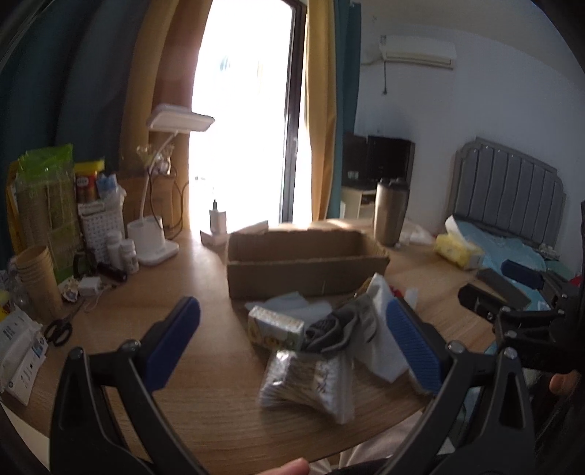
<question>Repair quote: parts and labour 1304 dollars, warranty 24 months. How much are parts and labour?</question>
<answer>Parts and labour cost 1304 dollars.</answer>
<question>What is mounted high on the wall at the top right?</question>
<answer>A white air conditioner.</answer>
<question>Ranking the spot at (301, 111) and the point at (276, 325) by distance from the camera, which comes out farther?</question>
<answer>spot at (301, 111)</answer>
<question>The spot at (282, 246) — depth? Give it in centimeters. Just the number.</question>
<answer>43.6</answer>
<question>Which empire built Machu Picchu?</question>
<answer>The Inca Empire built Machu Picchu.</answer>
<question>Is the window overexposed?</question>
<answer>Yes, it's blown out white.</answer>
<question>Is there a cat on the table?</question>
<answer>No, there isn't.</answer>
